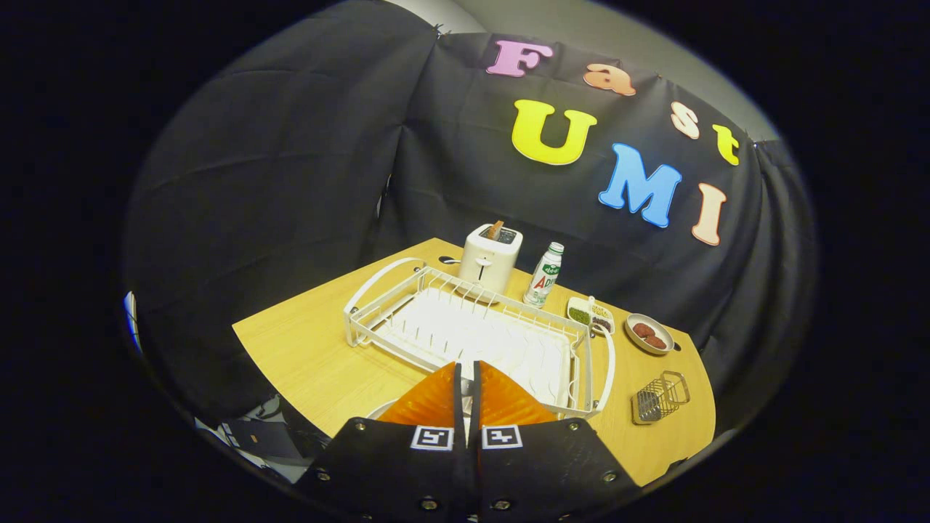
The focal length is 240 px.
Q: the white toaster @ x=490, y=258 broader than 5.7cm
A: yes
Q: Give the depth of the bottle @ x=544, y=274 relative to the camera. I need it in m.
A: I'd estimate 0.550m.
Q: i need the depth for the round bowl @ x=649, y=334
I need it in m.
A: Approximately 0.560m.
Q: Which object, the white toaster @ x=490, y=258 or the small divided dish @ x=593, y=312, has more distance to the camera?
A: The more distant is the small divided dish.
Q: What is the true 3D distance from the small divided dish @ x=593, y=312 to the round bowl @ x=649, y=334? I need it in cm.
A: About 21.8cm apart.
